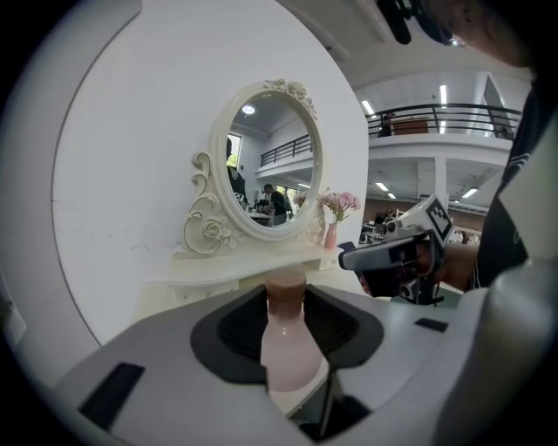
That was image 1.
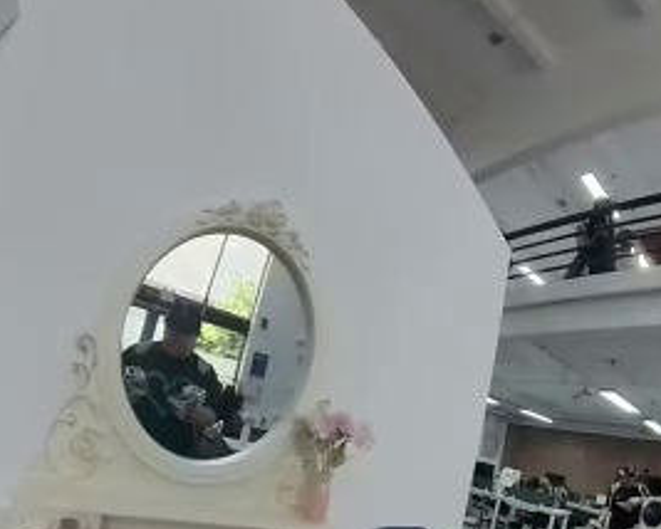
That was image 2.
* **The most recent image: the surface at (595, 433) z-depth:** 476.3 centimetres
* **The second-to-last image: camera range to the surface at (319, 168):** 62.5 centimetres
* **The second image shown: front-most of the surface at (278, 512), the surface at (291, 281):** The surface at (278, 512)
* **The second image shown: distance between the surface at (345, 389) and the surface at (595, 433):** 614.2 centimetres
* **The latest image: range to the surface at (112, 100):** 89.5 centimetres
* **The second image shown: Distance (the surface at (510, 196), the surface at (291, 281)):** 536.4 centimetres
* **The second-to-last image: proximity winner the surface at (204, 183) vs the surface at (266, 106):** The surface at (204, 183)
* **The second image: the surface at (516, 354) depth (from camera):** 389.9 centimetres
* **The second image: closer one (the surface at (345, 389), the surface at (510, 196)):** The surface at (345, 389)
